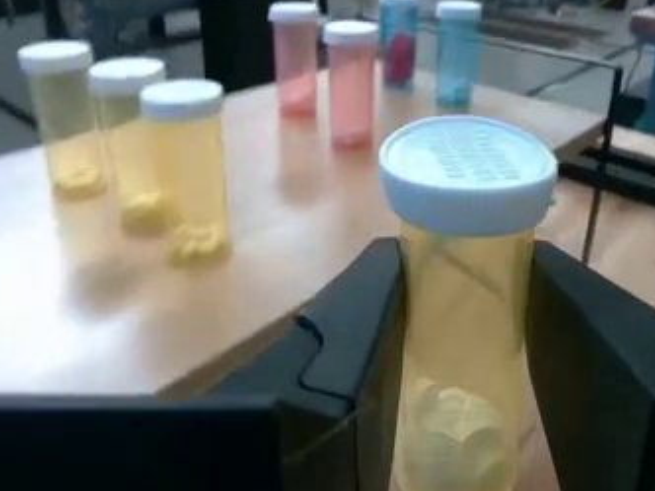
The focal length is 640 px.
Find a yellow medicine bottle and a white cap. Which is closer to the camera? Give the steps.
Yellow medicine bottle: at (180, 105), depth ≈ 20.2 cm
White cap: at (470, 172), depth ≈ 8.6 cm
Compare the depths: 8.6 < 20.2
Answer: white cap
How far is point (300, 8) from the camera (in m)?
0.353
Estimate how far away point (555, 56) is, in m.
3.693
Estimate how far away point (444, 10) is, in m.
0.374
